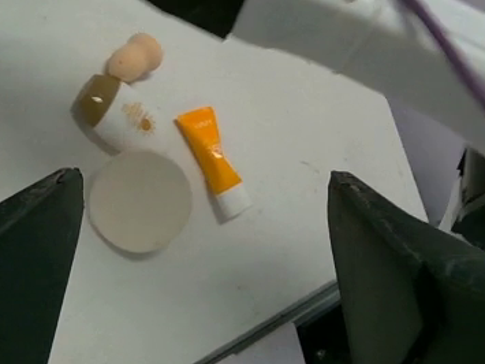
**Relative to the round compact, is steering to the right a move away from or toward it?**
Away from

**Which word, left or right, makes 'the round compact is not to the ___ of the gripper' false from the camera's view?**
Left

